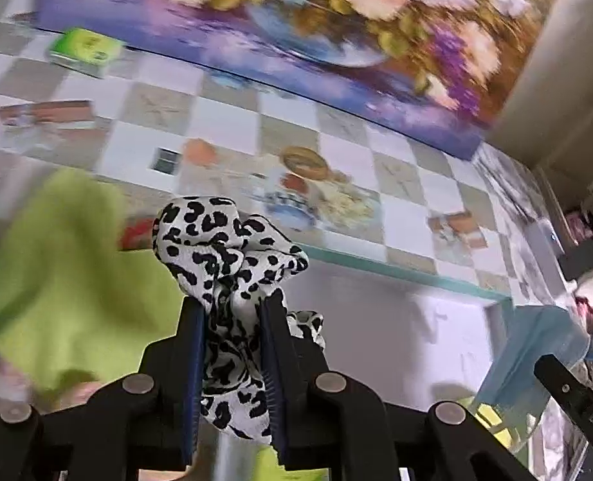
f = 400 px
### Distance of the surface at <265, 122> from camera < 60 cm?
Yes.

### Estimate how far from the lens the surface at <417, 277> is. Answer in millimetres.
340 mm.

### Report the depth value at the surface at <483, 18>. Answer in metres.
0.39 m.

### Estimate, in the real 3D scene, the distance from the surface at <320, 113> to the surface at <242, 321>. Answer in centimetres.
37 cm.

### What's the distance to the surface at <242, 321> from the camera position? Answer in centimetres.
11 cm.

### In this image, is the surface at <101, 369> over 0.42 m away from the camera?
No.

